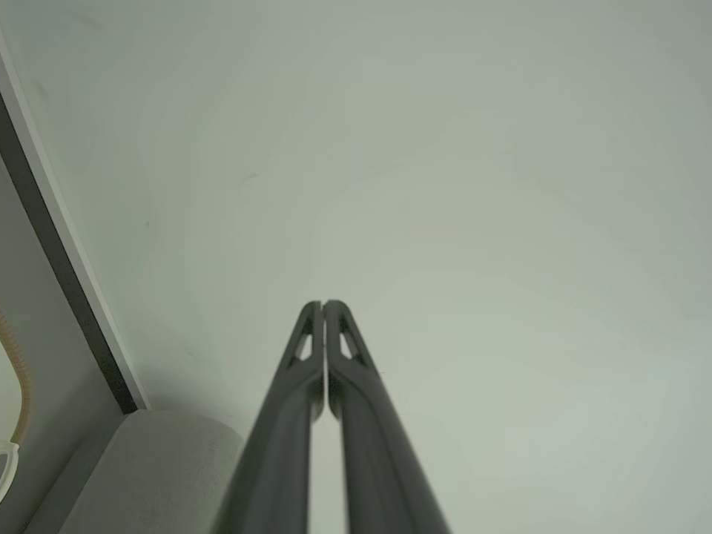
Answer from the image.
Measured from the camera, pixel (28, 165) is 48.8 centimeters away.
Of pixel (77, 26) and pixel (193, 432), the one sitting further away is pixel (193, 432).
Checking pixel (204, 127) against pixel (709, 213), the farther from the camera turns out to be pixel (709, 213).
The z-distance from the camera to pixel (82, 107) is 46.6 centimeters.
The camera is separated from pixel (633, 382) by 77.3 centimeters.
